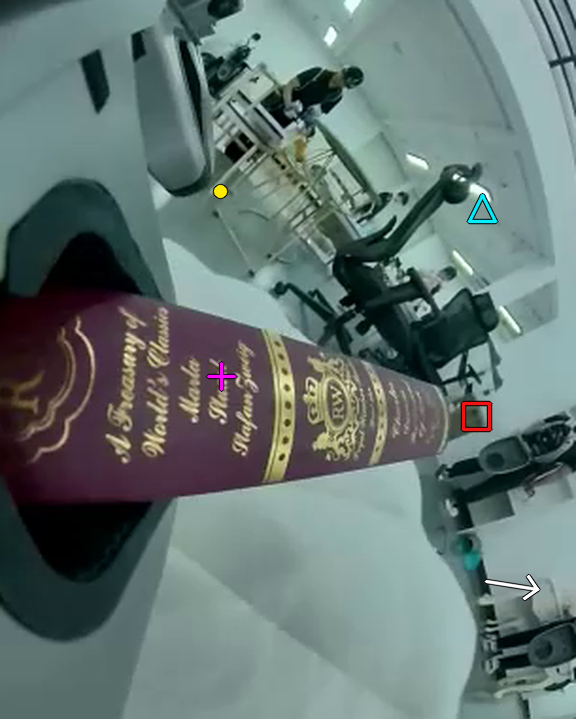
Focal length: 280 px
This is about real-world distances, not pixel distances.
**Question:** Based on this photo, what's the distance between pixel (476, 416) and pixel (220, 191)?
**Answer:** 3.25 metres

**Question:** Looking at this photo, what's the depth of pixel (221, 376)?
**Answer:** 0.08 metres

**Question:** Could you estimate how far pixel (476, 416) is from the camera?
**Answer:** 2.79 metres

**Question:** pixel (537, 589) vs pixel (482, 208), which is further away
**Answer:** Pixel (482, 208)

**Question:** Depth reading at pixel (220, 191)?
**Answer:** 1.61 metres

